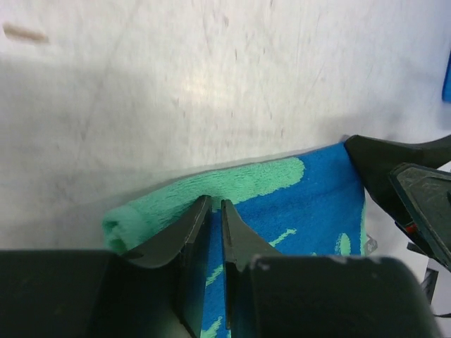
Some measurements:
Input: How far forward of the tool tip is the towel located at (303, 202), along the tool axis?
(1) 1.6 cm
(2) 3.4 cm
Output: (2)
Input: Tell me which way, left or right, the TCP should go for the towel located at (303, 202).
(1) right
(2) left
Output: (1)
